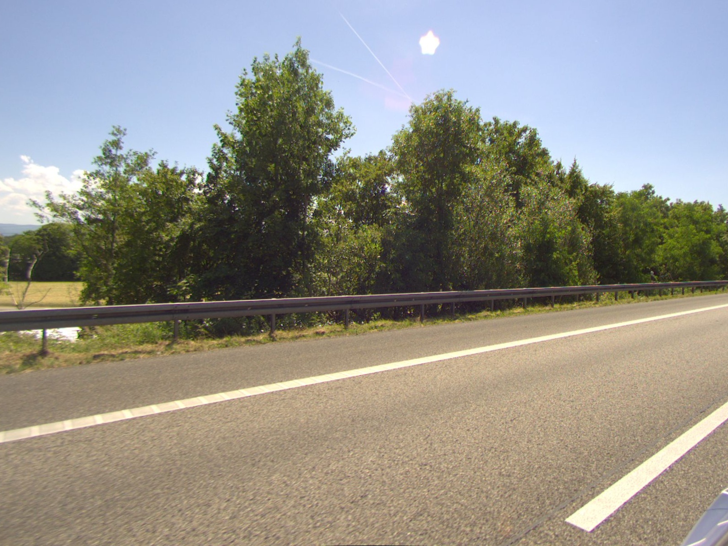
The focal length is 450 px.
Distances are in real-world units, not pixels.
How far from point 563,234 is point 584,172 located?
35.4 ft

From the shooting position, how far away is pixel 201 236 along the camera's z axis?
14398mm

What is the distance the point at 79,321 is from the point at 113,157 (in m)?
12.2

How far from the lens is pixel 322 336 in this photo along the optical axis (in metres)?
9.56

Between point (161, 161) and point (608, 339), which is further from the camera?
point (161, 161)

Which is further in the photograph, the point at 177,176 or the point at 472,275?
the point at 472,275

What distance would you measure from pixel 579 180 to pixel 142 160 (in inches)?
1104

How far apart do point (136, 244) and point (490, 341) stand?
14.6 m

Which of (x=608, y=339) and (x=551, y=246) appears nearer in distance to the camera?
(x=608, y=339)

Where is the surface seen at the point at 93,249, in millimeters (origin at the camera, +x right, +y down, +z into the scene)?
(-9980, -843, 16959)

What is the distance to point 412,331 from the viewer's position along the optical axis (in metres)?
10.2

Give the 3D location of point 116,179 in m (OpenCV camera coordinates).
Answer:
(-9.36, -3.42, 17.33)

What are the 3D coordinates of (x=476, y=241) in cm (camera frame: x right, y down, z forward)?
(489, -132, 1953)

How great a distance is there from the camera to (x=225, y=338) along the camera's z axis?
8.95m

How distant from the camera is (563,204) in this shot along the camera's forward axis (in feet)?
70.0

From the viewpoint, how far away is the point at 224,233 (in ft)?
48.3

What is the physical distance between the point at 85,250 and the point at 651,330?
1865cm

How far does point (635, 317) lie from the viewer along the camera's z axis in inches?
536

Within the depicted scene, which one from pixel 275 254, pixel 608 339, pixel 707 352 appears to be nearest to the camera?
pixel 707 352

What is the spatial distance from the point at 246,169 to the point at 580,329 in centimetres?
1129

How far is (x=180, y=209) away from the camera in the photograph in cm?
1832

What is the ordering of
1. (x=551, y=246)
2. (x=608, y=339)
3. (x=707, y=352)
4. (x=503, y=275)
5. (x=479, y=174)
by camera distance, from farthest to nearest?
(x=551, y=246)
(x=503, y=275)
(x=479, y=174)
(x=608, y=339)
(x=707, y=352)

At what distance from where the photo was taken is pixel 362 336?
31.1ft
